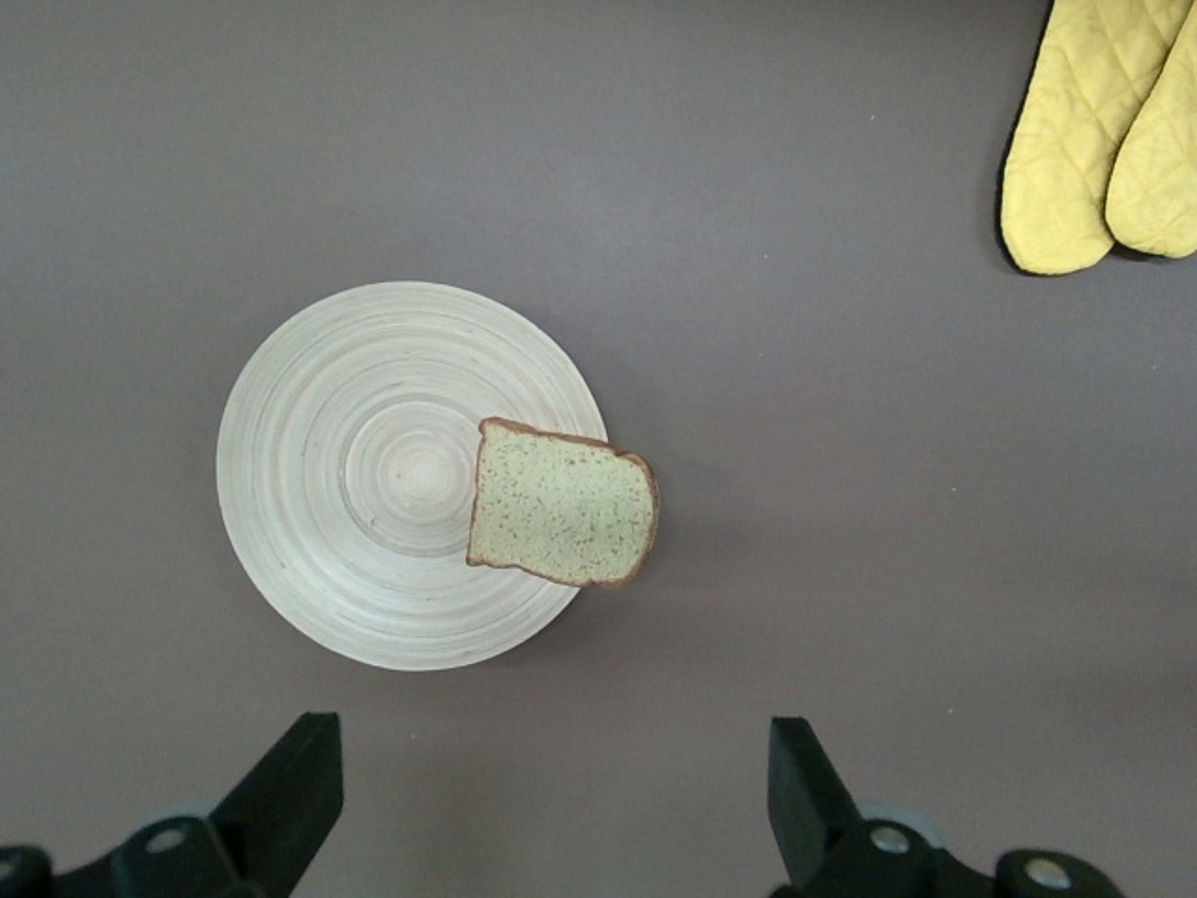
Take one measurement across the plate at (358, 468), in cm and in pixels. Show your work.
Physical size ≈ 30.2 cm
Opposite edges: (370, 664), (440, 285)
Size in the image = √((440 - 370)² + (664 - 285)²) = 385 px
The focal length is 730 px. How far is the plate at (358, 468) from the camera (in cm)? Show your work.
Distance from the camera = focal length · physical size / size in the image = 730 · 30.2 / 385 = 57.3 cm
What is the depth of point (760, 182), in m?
0.552
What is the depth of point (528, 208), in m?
0.555
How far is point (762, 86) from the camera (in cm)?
54.1
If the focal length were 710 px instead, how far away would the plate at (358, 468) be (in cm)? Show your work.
Distance from the camera = focal length · physical size / size in the image = 710 · 30.2 / 385 = 55.7 cm
